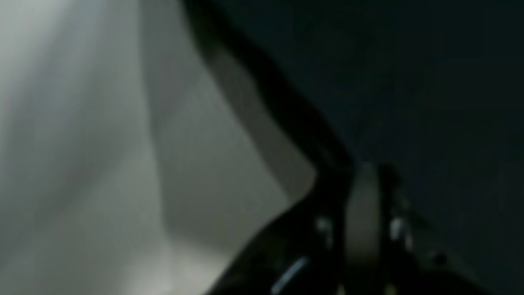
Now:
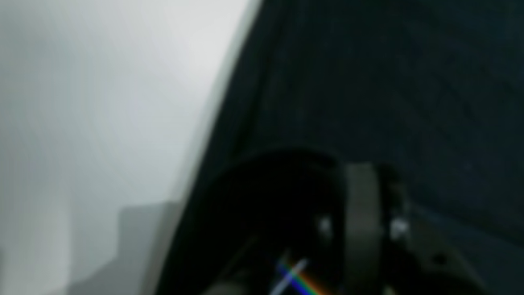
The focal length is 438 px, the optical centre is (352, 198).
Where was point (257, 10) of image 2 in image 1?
out of view
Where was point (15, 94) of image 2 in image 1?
out of view
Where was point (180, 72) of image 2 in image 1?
out of view
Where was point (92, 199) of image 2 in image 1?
out of view
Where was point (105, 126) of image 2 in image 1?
out of view
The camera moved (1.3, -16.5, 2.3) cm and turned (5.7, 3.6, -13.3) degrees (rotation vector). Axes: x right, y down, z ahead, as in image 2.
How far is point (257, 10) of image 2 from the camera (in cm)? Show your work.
Same point in image 1: out of view, so can't triangulate
Estimated depth ≈ 18.0 cm
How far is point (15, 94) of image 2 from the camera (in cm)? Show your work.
Same point in image 1: out of view, so can't triangulate
Estimated depth ≈ 15.2 cm
